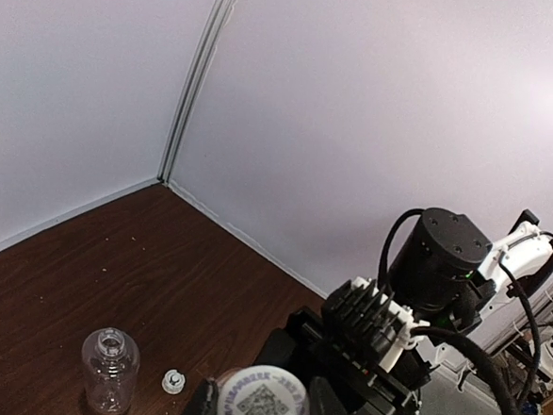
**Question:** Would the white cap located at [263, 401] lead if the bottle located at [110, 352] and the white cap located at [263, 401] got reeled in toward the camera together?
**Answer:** Yes.

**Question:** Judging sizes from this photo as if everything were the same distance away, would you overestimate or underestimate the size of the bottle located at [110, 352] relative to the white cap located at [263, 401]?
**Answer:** Underestimate.

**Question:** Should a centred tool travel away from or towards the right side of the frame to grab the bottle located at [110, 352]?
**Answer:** Away from.

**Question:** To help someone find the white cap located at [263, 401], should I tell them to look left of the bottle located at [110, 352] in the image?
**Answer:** No.

